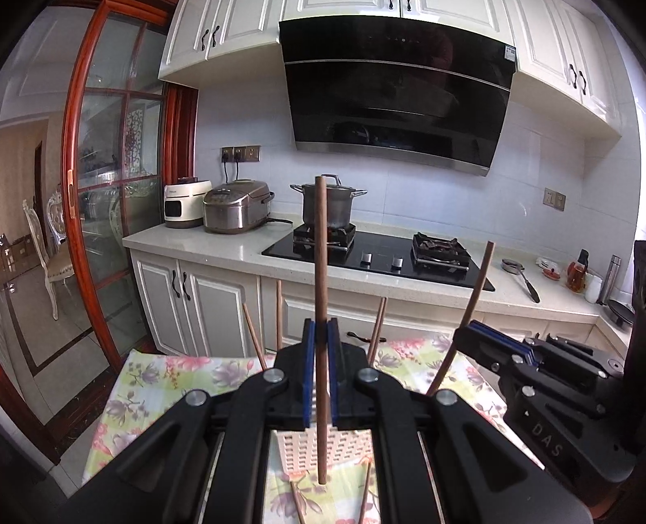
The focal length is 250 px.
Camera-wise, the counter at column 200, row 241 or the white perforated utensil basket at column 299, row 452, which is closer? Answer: The white perforated utensil basket is closest.
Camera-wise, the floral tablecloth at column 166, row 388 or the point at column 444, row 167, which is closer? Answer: The floral tablecloth at column 166, row 388 is closest.
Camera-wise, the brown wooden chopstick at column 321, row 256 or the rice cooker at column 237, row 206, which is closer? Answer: The brown wooden chopstick is closest.
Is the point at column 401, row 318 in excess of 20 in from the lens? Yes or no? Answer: Yes
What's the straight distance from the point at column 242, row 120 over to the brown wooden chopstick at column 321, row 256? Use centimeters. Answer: My estimate is 142.3 cm.
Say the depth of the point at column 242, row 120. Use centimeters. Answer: 120.9 cm, roughly.
